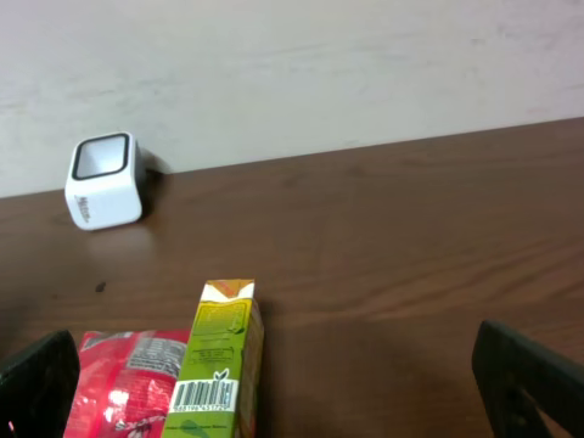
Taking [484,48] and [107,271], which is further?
[484,48]

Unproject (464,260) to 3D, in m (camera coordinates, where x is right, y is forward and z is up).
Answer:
(0.156, 0.369, -0.038)

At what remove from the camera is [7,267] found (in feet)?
1.47

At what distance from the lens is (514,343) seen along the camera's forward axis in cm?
8.3

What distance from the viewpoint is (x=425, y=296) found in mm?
336

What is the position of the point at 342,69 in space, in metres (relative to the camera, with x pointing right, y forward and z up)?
(0.069, 0.554, 0.208)

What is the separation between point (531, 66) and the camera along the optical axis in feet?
1.86

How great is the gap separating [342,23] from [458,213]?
0.952 ft

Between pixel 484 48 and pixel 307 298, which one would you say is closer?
pixel 307 298

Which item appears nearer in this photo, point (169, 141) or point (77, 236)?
point (77, 236)

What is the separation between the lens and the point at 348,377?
0.28 metres

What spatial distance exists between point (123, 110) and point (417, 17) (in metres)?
0.43

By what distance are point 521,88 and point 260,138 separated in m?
0.38

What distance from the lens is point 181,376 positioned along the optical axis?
224 millimetres

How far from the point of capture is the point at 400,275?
361mm

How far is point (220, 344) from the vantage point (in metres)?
0.24

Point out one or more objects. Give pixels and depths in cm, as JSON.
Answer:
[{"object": "scanner", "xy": [104, 180], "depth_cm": 47.3}, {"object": "carton", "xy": [217, 359], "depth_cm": 23.3}]

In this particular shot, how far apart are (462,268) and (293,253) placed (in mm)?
157
